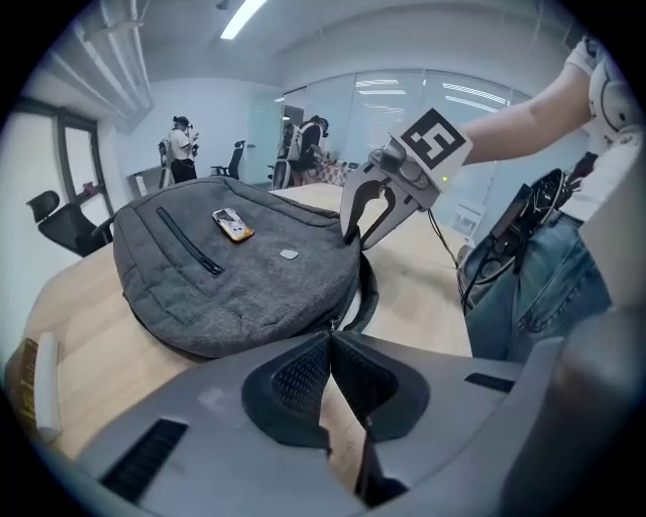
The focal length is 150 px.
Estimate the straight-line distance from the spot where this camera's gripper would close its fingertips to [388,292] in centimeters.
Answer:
13.7

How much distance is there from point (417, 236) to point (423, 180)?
28.2cm

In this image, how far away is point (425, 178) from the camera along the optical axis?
14.8 centimetres

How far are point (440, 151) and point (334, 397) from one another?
25.9 centimetres

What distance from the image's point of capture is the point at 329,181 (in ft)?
6.406

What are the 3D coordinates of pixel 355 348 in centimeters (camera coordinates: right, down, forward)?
(1.7, 5.3, 7.9)

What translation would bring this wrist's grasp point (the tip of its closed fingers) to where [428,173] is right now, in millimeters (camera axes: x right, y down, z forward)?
(99, -143, 20)

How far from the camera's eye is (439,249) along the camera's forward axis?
354 millimetres

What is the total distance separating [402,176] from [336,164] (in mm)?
2051

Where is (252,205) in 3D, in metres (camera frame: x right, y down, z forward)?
(-0.153, -0.110, 0.293)

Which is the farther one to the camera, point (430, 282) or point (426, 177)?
point (430, 282)

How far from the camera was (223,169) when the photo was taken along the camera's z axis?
7.997ft

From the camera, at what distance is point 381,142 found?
5.976ft

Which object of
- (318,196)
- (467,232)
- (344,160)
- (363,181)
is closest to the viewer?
(363,181)

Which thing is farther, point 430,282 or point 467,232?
point 467,232

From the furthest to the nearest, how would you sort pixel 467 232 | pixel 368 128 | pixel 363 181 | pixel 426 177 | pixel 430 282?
pixel 368 128, pixel 467 232, pixel 430 282, pixel 363 181, pixel 426 177

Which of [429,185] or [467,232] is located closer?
[429,185]

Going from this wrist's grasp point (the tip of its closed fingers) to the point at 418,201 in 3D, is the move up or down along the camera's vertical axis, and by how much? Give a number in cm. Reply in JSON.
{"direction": "up", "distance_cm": 12.3}

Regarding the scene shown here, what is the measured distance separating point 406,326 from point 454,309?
0.369ft

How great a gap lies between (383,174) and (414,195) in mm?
48

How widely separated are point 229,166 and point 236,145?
0.445m

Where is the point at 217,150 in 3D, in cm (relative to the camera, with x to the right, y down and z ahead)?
(-211.7, -209.2, 223.9)

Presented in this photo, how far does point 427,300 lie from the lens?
21.1 centimetres

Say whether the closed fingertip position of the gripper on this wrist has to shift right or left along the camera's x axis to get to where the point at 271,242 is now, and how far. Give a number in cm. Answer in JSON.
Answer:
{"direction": "left", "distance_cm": 8.9}

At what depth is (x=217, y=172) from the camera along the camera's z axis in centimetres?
243.0

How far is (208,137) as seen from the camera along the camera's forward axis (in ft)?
6.492

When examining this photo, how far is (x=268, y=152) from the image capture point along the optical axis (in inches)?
118.34
